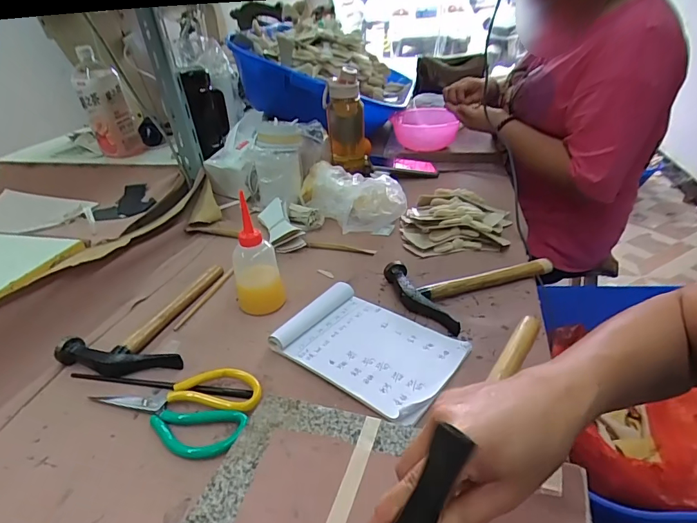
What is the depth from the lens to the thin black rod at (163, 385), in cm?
49.3
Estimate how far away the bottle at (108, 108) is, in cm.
96.9
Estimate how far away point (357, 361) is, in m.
0.505
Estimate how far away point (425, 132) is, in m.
1.122
